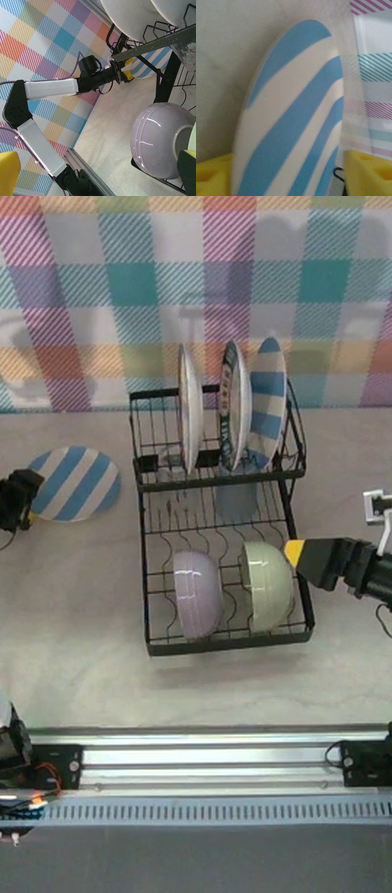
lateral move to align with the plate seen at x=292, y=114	2 mm to the left.
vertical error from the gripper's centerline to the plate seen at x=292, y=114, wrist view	2 mm up.
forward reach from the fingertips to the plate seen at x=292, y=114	46 mm.
